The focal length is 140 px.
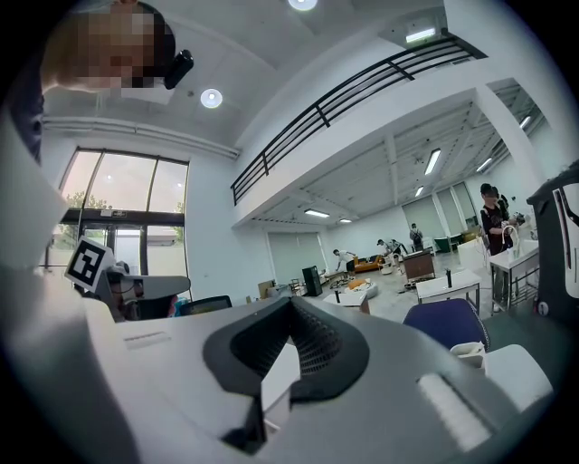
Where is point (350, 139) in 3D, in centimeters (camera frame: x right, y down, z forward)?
(72.8, -112.1, 145.2)

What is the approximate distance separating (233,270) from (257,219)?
1651 millimetres

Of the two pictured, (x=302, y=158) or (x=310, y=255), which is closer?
(x=302, y=158)

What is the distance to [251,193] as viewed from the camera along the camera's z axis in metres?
2.858

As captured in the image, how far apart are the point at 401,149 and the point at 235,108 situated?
4.152 m

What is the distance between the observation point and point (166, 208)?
264.0cm

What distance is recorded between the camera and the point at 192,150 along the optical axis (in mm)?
3164

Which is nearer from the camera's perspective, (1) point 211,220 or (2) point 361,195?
(1) point 211,220

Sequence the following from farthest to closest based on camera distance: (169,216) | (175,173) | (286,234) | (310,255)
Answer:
(310,255) → (286,234) → (175,173) → (169,216)

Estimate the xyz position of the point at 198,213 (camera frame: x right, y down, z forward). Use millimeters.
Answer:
(-2307, -381, 2970)

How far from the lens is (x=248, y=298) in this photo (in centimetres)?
310.5

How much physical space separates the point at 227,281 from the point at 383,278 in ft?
15.355

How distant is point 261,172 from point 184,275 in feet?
9.681

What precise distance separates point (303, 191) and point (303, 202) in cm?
70.3

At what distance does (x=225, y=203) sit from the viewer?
3.559 meters

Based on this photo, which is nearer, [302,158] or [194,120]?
[302,158]

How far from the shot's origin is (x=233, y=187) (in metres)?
3.717

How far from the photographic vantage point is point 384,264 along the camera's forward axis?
4.571 metres

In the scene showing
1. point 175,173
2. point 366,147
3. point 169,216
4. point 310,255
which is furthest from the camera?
point 310,255

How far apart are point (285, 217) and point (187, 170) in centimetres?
326.6

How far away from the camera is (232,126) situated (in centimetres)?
340.9

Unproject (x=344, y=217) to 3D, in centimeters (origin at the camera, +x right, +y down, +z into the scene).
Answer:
(220.1, -46.3, 555.8)

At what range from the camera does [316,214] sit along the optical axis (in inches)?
143.39
